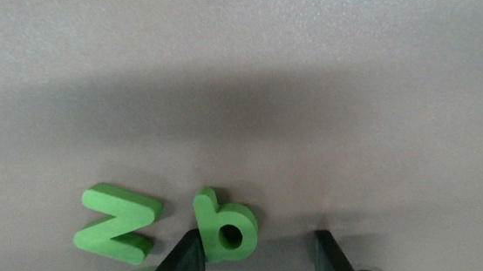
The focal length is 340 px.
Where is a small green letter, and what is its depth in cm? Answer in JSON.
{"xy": [227, 227], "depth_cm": 15.0}
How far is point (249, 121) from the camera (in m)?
0.138
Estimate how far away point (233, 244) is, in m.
0.148
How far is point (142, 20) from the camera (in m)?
0.130
